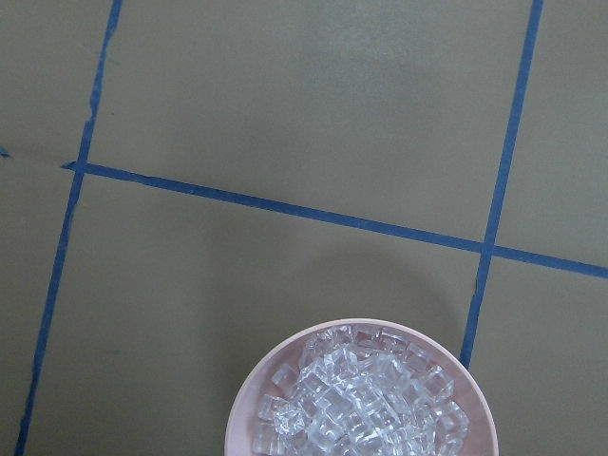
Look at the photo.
Operator: camera to the spot at pixel (158, 148) distance pls
Robot: roughly 434 millimetres
Operator: Tell me the distance between the spot at pixel (479, 273) and the spot at pixel (388, 248).
Robot: roughly 90 millimetres
Operator: distance camera the spot at pixel (247, 271)
Robot: roughly 429 millimetres
Operator: is the spot at pixel (191, 394) closer than 1000 millimetres to the camera
Reply YES or NO.
Robot: YES
Operator: Tell me the distance from the camera to the spot at pixel (388, 248).
Robot: roughly 424 millimetres
Operator: Compute the depth of the spot at pixel (153, 251) in camera coordinates.
Robot: roughly 432 millimetres
Operator: Camera-to-spot at pixel (479, 273) range?
Robot: roughly 421 millimetres
